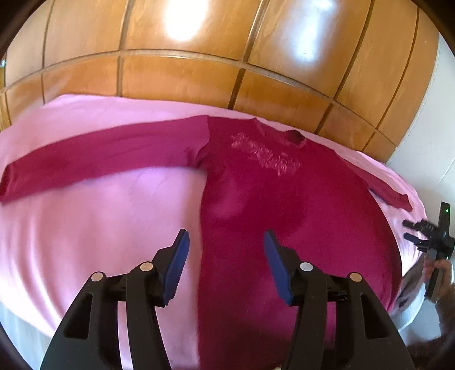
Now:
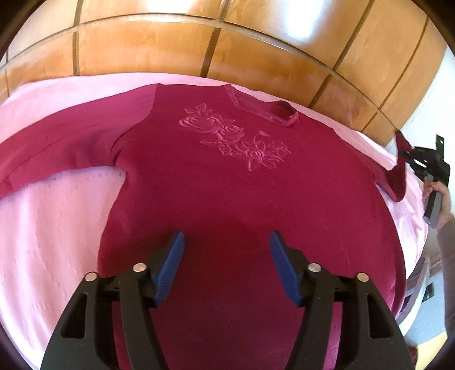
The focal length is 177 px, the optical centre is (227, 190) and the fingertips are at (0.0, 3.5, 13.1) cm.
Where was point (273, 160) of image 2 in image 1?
[293, 171]
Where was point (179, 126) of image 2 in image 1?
[232, 148]
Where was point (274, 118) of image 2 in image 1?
[290, 143]
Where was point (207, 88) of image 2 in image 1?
[242, 121]
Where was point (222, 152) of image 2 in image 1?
[261, 165]
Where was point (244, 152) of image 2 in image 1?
[274, 165]
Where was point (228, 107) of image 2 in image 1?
[258, 136]
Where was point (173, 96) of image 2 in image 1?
[220, 126]
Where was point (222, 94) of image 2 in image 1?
[252, 125]
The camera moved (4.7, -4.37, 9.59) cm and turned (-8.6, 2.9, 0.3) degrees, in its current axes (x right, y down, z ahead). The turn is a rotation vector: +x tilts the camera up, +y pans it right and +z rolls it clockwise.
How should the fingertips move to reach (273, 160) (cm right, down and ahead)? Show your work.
Same point in image 1: (293, 171)
Lens distortion: too large to triangulate
Depth by eye ~ 19.1 cm
Right of the camera ~ 5.2 cm
Down from the camera ~ -3.4 cm
Offset = (right, down, depth) - fingertips = (5.2, -3.4, 19.1) - (0.0, 3.5, 13.1) = (5.2, -6.9, 6.0) cm
Between the fingers? no
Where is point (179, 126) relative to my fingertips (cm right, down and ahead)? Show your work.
Same point in image 1: (232, 148)
Lens distortion: too large to triangulate
Depth by eye ~ 17.9 cm
Right of the camera ~ -5.2 cm
Down from the camera ~ -7.0 cm
Offset = (right, down, depth) - fingertips = (-5.2, -7.0, 17.9) - (0.0, 3.5, 13.1) = (-5.2, -10.5, 4.8) cm
Between the fingers? no
